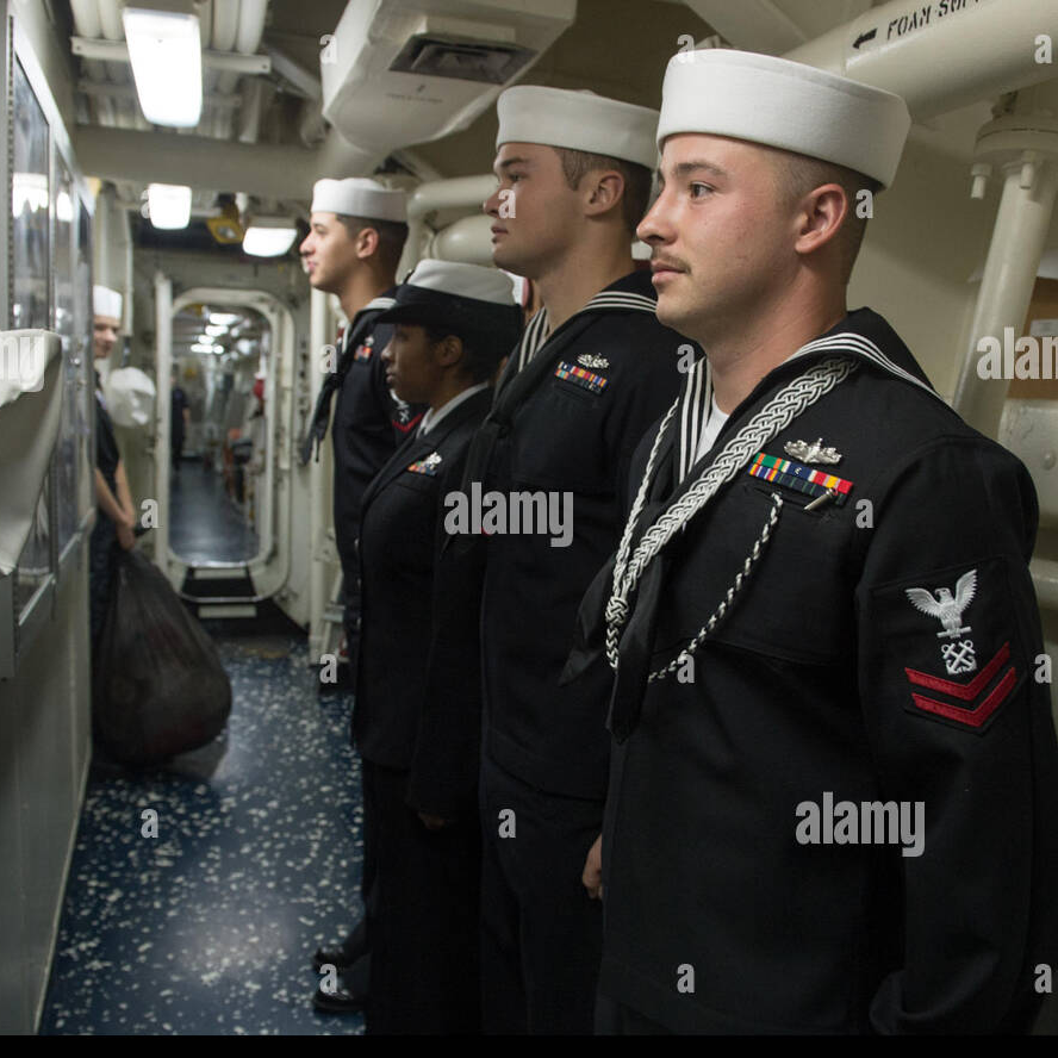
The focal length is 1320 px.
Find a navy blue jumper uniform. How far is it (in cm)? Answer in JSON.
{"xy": [533, 636], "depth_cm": 184.0}
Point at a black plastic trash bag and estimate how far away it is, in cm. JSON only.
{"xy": [154, 671], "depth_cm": 369.5}
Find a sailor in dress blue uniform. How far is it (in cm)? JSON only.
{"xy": [817, 624], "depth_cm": 130.2}
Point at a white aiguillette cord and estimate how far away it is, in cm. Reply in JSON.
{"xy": [701, 496], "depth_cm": 136.2}
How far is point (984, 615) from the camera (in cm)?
122.0
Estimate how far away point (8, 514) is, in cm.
136.9
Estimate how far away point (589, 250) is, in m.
1.925
